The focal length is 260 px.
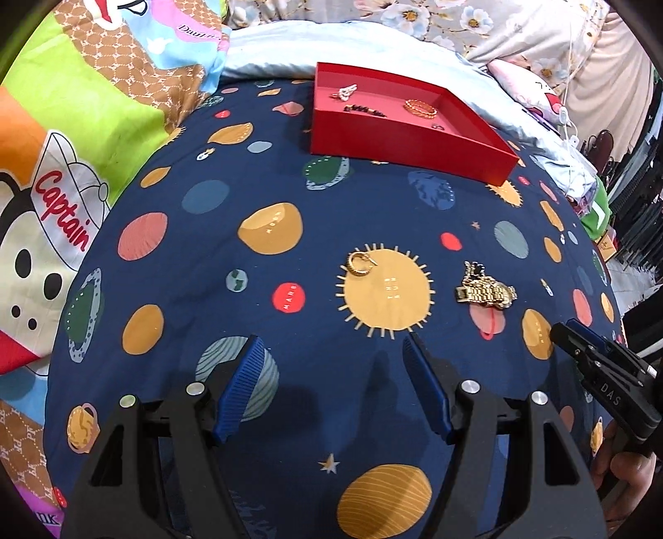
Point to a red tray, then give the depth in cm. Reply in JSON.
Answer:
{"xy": [406, 138], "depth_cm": 21.4}

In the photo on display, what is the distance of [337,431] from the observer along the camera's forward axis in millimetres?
114

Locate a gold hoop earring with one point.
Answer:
(359, 263)

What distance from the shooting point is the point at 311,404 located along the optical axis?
12.1 centimetres

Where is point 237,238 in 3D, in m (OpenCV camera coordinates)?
(-0.066, -0.022, 0.168)

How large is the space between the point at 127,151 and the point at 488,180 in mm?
412

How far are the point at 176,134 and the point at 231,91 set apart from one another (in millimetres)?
162

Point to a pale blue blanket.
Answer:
(373,45)

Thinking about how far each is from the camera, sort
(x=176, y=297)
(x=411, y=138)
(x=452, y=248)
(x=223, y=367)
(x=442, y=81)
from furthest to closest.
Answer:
(x=442, y=81), (x=411, y=138), (x=452, y=248), (x=176, y=297), (x=223, y=367)

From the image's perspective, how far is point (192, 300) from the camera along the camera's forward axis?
0.459 ft

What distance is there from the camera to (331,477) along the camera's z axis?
0.100 meters

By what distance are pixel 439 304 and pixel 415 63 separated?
73.0cm

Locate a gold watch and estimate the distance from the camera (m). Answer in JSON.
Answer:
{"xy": [487, 290], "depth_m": 0.171}

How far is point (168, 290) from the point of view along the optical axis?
0.140 metres

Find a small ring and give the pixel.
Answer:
(438, 126)

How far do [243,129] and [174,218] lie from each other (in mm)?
146

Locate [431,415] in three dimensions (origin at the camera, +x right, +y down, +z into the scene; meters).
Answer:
(0.036, 0.052, 0.075)

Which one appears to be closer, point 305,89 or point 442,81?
point 305,89

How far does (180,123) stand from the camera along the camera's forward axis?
0.864 feet

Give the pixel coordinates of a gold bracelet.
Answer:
(421,108)

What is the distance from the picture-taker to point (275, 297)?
5.94 inches

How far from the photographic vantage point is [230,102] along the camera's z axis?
0.300 metres
